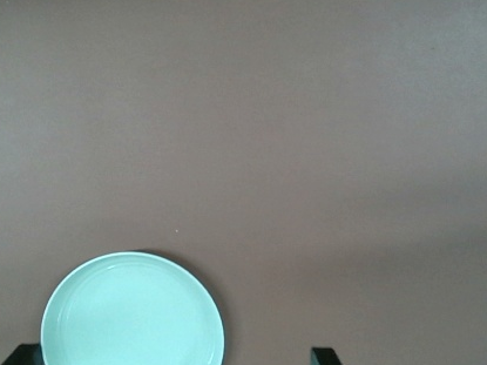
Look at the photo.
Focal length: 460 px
Operator: Along the approach direction, how far is the green plate located at (132,337) past the fingertips? Answer in a sentence.
Robot: Ignoring sideways offset, the green plate located at (132,337) is ahead of the fingertips along the tool axis by 33.3 centimetres.
Operator: Looking at the image, is the green plate located at (132,337) situated on the gripper's left or right? Answer in a sentence.
Robot: To reach the green plate located at (132,337), the hand has to go left.
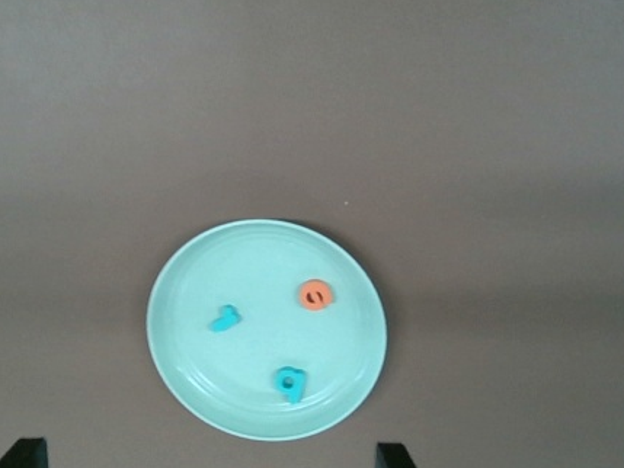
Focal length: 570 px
Operator: Along the approach direction, how far is the green plate located at (185,364) past the fingertips? Answer in a sentence.
Robot: Ignoring sideways offset, the green plate located at (185,364) is ahead of the fingertips along the tool axis by 33.5 centimetres.
Operator: Looking at the image, is the green plate located at (185,364) situated on the gripper's left or right? Answer in a sentence.
Robot: To reach the green plate located at (185,364), the hand has to go left.
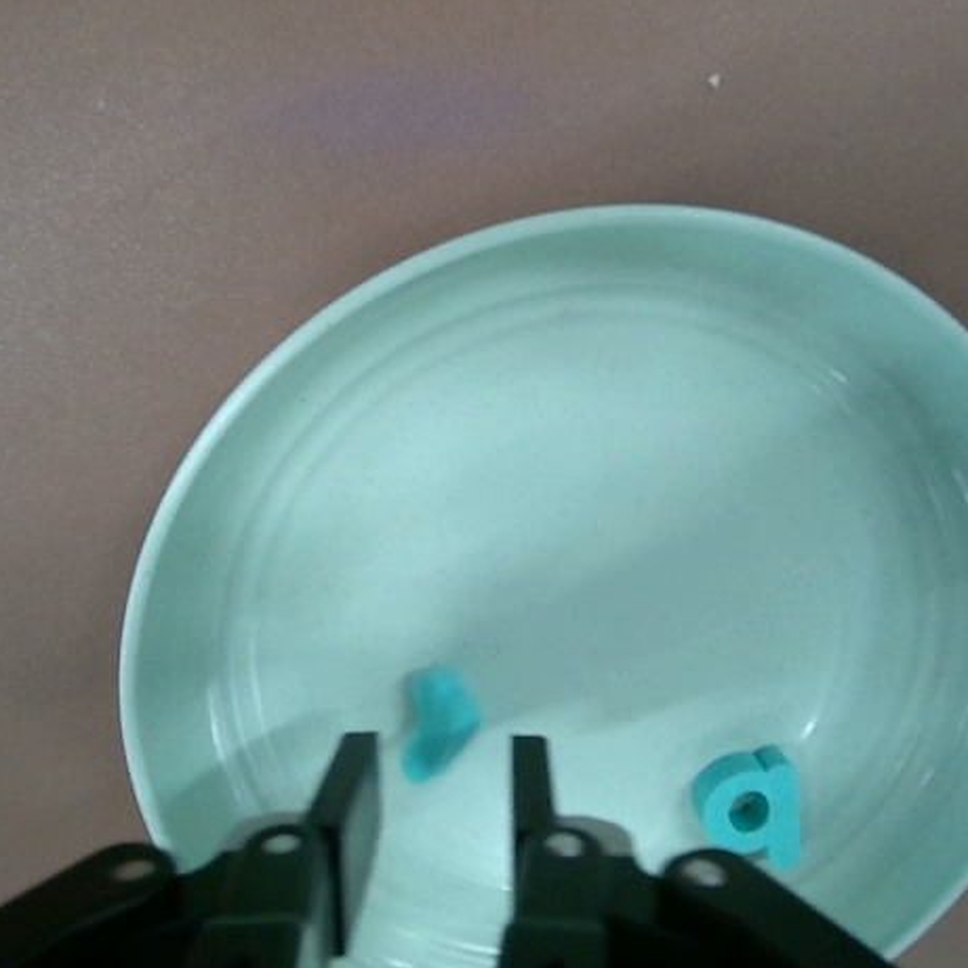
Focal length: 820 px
Operator: Looking at the image, is the green plate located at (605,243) situated on the gripper's left or right? Answer in a sentence.
Robot: To reach the green plate, the hand has to go right.
